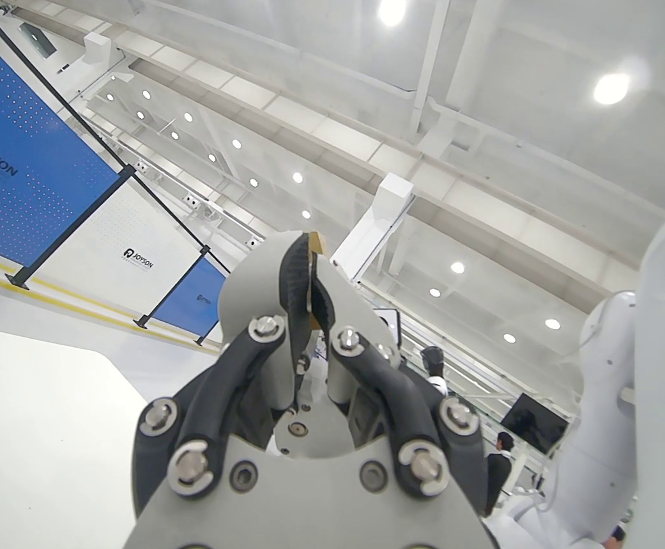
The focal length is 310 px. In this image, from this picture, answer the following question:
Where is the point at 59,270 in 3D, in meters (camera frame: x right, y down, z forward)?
(-2.069, -0.029, 2.147)

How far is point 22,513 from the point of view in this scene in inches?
9.68

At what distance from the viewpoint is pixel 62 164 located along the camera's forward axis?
178.0cm

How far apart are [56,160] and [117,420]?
209.0 cm

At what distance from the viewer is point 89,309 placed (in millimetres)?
2487

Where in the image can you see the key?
[316, 241]

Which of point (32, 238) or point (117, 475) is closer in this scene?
point (117, 475)

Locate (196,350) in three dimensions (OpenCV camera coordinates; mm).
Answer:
(-1773, 991, 3925)

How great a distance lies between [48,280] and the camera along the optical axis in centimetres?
212.0

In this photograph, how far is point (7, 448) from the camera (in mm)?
289

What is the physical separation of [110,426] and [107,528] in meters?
0.193

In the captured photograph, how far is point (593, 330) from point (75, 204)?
2.731 m

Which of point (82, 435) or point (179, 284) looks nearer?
point (82, 435)

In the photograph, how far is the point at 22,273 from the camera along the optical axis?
6.298 feet

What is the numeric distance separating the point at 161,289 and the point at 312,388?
3.635 metres

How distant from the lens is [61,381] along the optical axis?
1.505ft

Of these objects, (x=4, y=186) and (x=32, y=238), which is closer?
(x=4, y=186)

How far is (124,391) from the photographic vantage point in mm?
584
